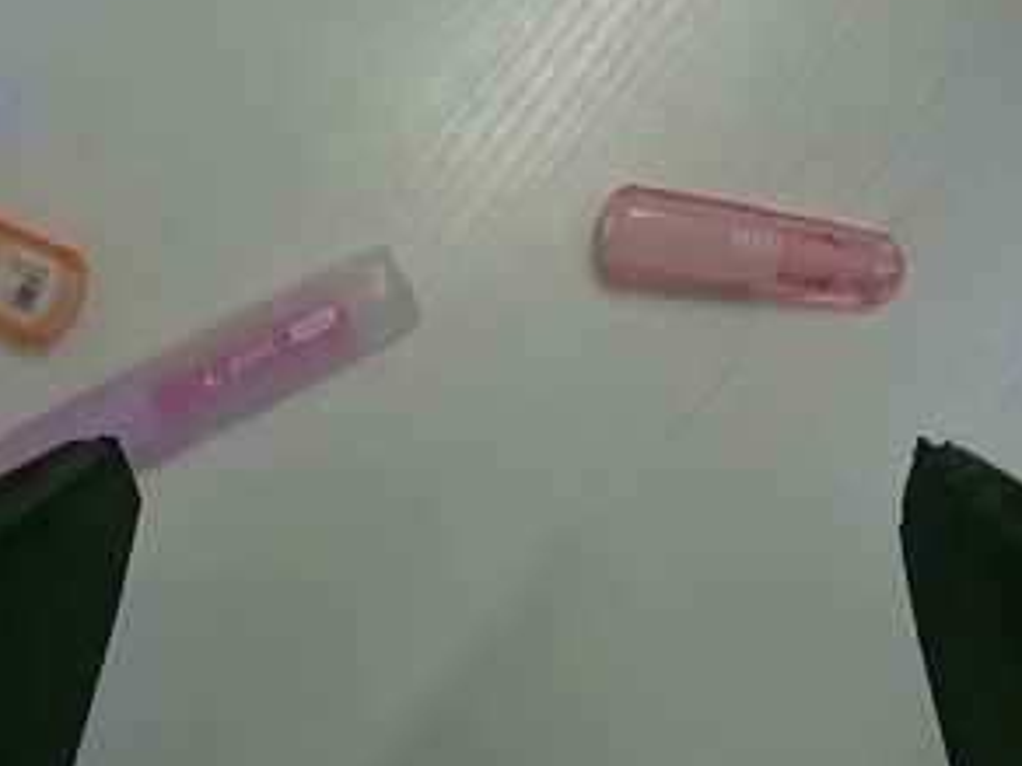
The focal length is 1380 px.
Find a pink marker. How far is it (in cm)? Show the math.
Pixel: (355, 309)
Endpoints: (183, 346), (223, 428)
Apparent size = √((223 − 183)² + (428 − 346)²) = 91 px
Actual size ≈ 2.4 cm
Distance from the camera = focal length × actual size / apparent size = 1380 × 2.4 / 91 = 36.4 cm
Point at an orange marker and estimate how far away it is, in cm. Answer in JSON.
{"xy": [12, 281], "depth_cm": 34.8}
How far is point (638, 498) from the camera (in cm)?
37.8
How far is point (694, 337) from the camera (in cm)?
38.1
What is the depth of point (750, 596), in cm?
38.1
